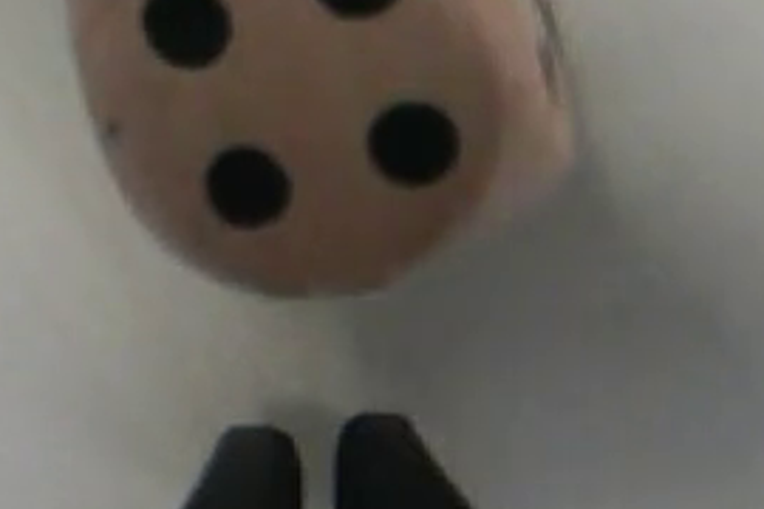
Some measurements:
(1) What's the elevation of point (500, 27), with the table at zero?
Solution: roughly 2.6 centimetres
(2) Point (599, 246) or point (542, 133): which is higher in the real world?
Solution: point (542, 133)
